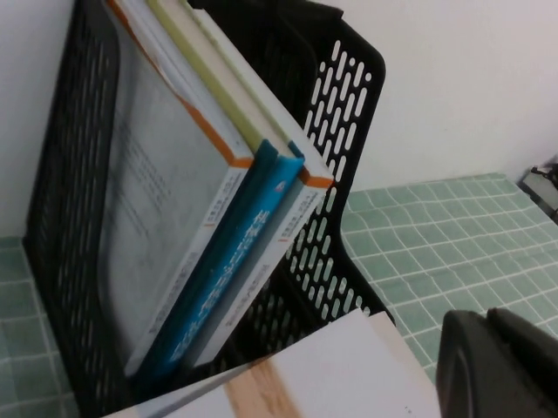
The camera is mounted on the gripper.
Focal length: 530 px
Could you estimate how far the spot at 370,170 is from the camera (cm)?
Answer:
approximately 78.9 cm
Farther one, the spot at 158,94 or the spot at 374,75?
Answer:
the spot at 374,75
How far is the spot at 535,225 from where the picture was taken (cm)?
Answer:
approximately 95.6 cm
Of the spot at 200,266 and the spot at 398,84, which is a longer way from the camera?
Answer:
the spot at 398,84
